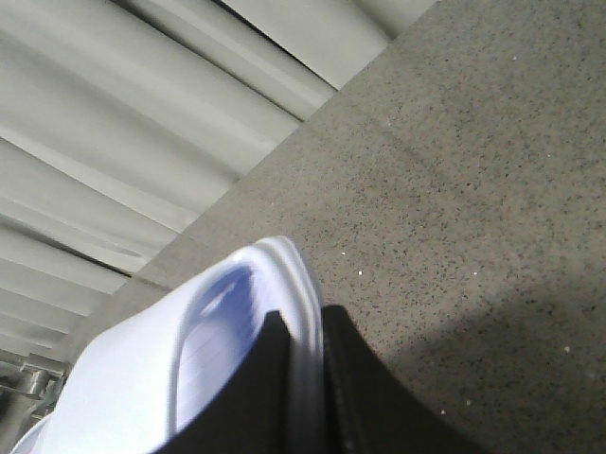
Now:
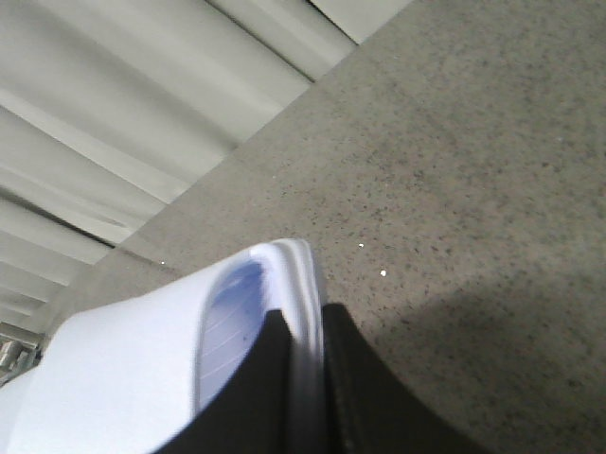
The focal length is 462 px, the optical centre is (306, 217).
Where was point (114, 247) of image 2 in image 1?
[131, 276]
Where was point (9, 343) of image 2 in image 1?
[38, 373]
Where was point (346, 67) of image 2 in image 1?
[327, 109]
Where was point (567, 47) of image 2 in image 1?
[486, 96]
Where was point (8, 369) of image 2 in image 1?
[39, 397]
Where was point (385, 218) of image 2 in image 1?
[362, 231]
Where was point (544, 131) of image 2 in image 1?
[470, 160]
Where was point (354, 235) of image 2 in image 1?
[339, 246]
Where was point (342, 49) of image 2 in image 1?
[324, 95]
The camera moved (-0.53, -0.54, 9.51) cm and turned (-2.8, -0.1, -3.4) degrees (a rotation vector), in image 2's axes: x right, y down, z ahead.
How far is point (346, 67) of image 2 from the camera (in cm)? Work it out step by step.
In image 1: (327, 109)
Lens distortion: small
Without the rotation = (327, 109) rotated by (2.8, 0.1, 3.4) degrees = (335, 86)
Disparity in y = 86 - 67 = 19 px
Pixels from centre = 86 - 217 = -131 px
Depth = (focal length * move down - pixels from centre * move ahead) / disparity = (462 * (-0.54) - (-131) * 9.51) / 19 = (-249.48 - (-1245.81)) / 19 = 996.33 / 19 = 52.4 cm
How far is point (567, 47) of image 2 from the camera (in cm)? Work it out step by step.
In image 1: (486, 96)
Lens distortion: small
Without the rotation = (486, 96) rotated by (2.8, 0.1, 3.4) degrees = (497, 83)
Disparity in x = 497 - 567 = -70 px
Pixels from centre = 497 - 306 = 191 px
Depth = (focal length * move right - pixels from centre * move ahead) / disparity = (462 * (-0.53) - 191 * 9.51) / (-70) = (-244.86 - 1816.41) / (-70) = -2061.27 / (-70) = 29.4 cm
